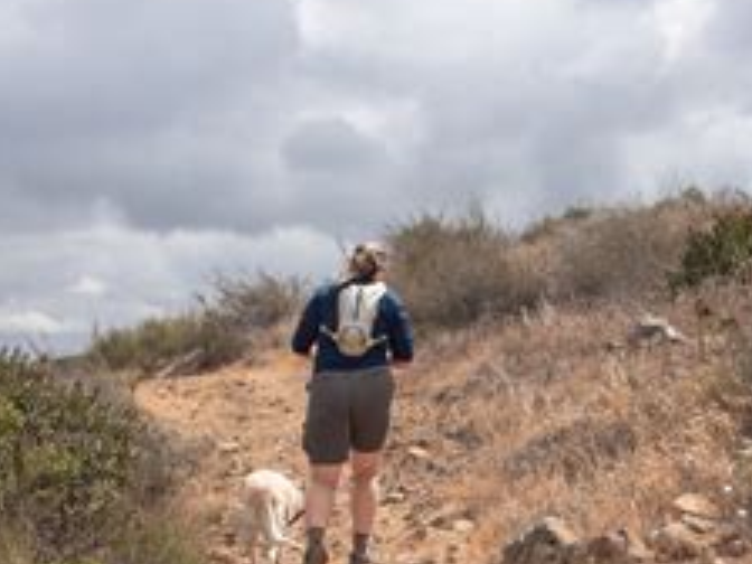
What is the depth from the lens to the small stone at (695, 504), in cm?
651.6
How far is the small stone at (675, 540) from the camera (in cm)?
616.2
